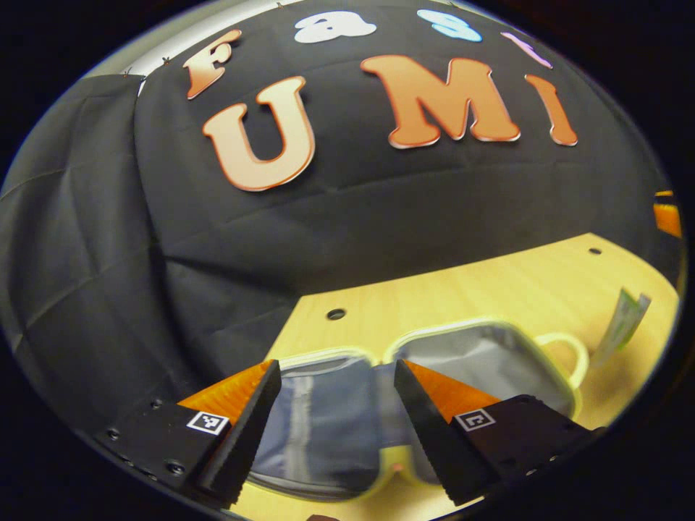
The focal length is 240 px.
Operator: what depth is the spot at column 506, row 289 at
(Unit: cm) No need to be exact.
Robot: About 47 cm
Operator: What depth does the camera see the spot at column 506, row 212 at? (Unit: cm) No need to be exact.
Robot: About 55 cm
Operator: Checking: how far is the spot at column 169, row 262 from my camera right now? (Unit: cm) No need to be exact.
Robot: About 67 cm
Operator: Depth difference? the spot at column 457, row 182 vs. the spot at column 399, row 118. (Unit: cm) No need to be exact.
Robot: About 7 cm
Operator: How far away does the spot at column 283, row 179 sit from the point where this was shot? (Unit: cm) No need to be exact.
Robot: About 56 cm
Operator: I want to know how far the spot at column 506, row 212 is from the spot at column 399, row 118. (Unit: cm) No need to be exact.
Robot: About 42 cm
